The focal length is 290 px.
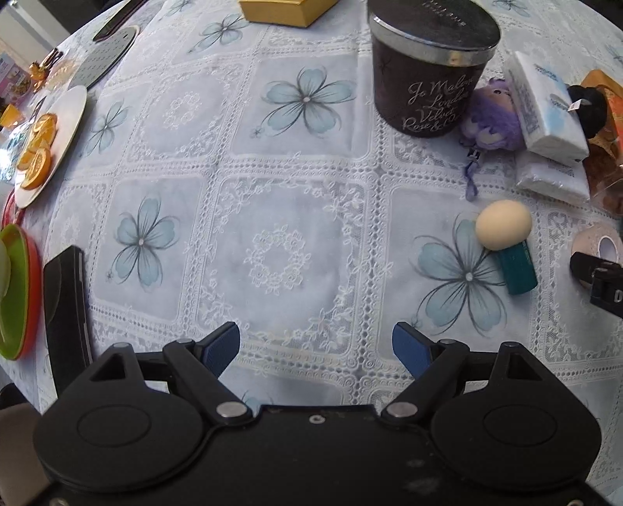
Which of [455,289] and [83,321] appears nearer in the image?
[455,289]

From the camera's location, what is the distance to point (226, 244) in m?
0.200

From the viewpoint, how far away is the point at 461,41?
10.4cm

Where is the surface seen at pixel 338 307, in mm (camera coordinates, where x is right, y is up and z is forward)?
(12, -32, 181)

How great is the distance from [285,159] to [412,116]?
9.7 cm

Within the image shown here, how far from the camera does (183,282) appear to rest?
0.654 ft

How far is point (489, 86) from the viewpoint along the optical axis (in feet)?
0.539

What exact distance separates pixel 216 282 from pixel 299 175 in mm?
96

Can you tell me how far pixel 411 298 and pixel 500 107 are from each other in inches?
5.82

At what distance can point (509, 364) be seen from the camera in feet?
0.251

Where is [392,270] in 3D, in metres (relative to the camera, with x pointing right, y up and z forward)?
(0.047, -0.008, 0.181)

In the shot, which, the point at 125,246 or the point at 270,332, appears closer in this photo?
the point at 270,332

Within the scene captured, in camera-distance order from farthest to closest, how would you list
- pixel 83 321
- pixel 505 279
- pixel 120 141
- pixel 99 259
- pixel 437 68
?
pixel 120 141 > pixel 99 259 > pixel 83 321 > pixel 505 279 > pixel 437 68

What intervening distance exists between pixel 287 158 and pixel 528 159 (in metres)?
0.177

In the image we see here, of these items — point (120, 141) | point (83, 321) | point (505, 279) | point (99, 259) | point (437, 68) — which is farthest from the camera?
point (120, 141)

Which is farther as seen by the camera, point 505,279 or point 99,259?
point 99,259

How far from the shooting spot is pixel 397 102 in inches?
6.65

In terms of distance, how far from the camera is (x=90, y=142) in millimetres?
254

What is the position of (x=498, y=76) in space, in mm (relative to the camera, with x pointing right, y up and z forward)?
(171, 172, 198)

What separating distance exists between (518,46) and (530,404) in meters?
0.358

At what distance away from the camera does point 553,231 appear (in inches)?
6.60

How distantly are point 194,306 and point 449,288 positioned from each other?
6.92 inches

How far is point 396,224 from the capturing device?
0.186 metres
